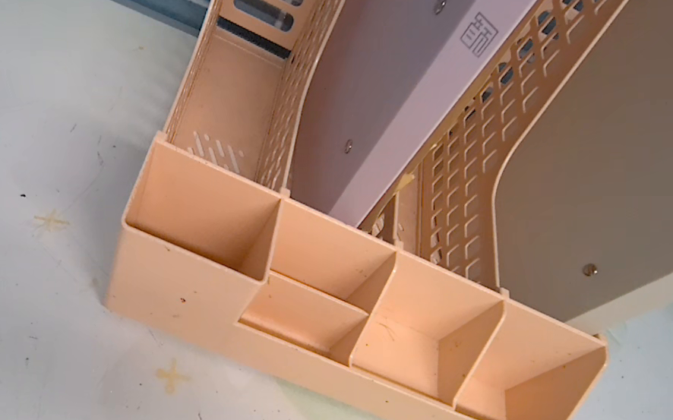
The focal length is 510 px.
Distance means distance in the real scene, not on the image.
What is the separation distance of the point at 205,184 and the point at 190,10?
31.0 centimetres

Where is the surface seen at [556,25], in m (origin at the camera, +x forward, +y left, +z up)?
(0.457, -0.153, 0.120)

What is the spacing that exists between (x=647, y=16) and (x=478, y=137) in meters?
0.122

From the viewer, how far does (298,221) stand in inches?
12.57

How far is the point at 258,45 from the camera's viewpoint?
549 millimetres

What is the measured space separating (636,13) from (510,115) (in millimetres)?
94

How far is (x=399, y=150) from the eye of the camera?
30.3 cm

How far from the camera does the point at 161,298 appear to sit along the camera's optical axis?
0.297 metres

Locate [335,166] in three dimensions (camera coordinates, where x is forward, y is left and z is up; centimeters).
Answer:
(35.0, 0.4, 2.4)

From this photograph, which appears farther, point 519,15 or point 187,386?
point 187,386

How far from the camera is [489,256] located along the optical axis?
39.8 cm

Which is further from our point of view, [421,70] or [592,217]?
[592,217]

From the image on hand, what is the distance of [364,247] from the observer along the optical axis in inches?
13.05

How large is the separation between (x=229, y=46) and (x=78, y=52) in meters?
0.149

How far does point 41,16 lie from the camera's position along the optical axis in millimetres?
443

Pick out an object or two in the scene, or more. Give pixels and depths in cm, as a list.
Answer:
- peach file organiser (361, 290): 35.0 cm

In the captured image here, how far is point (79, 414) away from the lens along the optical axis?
10.66 inches

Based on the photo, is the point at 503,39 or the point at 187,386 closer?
the point at 503,39
